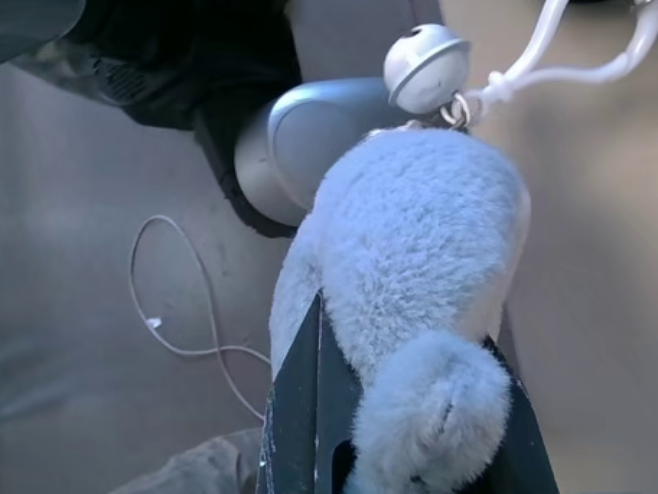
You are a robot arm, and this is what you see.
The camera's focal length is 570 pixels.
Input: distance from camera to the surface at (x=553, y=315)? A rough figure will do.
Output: 17 centimeters
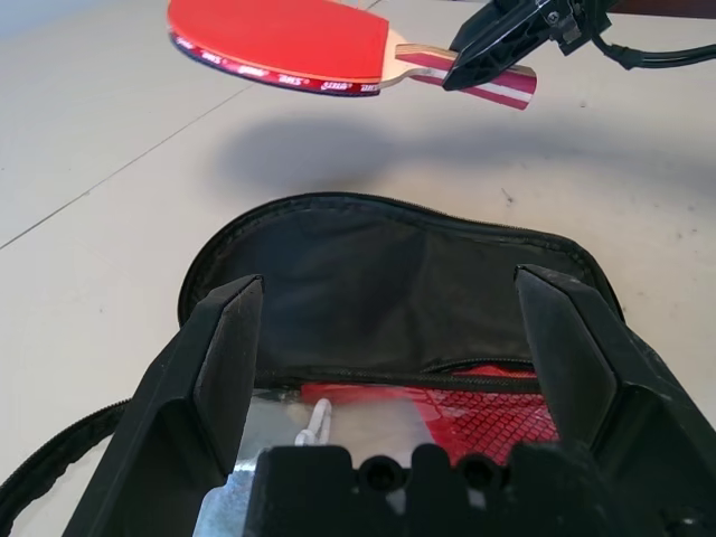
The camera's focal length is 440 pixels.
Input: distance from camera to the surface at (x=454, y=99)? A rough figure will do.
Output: 47 centimeters
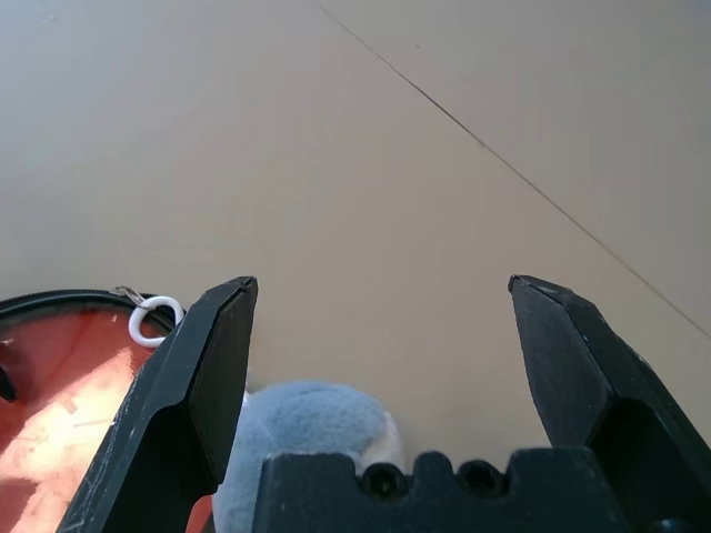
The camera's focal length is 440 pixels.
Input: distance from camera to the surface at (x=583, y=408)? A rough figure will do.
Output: 9 centimeters
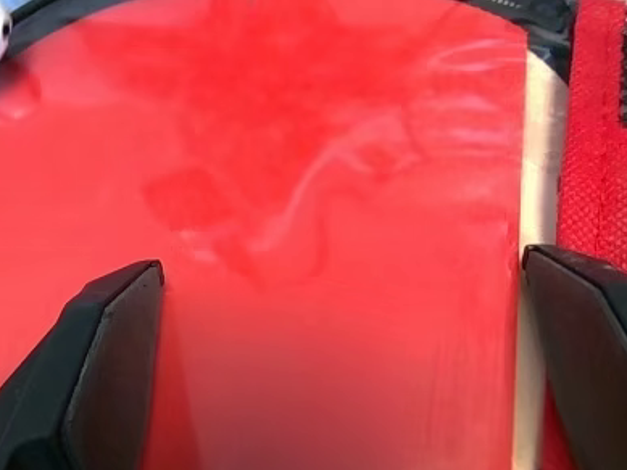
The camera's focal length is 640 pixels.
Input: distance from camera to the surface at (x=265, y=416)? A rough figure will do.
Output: 11 centimeters
